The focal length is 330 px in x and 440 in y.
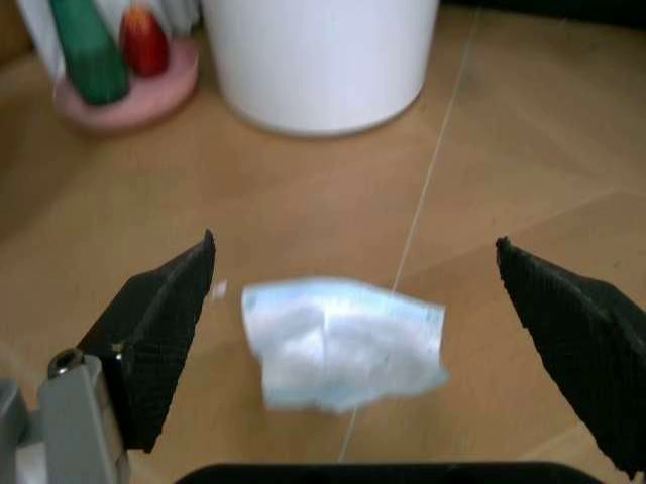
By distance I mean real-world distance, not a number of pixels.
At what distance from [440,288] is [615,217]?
0.22 metres

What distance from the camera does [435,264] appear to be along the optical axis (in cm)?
32.9

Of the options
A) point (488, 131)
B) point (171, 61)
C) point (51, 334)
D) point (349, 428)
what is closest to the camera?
point (349, 428)

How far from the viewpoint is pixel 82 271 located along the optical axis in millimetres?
345

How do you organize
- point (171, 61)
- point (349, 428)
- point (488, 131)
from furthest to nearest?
1. point (171, 61)
2. point (488, 131)
3. point (349, 428)

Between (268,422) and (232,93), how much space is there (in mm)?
364

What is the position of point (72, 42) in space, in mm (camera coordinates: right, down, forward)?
(-354, -216, 463)

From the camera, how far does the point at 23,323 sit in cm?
31.4

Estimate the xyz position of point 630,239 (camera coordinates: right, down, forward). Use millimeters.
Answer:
(320, -4, 336)

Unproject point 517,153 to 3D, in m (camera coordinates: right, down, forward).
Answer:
(0.252, -0.087, 0.417)

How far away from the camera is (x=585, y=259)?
1.064 feet

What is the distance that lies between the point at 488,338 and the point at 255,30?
358 mm

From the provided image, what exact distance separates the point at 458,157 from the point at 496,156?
47mm

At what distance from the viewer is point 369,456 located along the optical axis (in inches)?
9.42

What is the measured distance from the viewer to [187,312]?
97 mm

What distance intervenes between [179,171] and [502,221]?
0.39m

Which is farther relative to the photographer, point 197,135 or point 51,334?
point 197,135

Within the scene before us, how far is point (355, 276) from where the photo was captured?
1.064ft

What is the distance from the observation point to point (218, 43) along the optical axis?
1.507 feet

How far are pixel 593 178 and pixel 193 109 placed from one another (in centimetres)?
54.5

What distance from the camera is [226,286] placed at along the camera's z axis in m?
0.33

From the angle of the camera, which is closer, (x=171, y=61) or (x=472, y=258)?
(x=472, y=258)

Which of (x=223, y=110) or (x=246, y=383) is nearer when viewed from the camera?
(x=246, y=383)
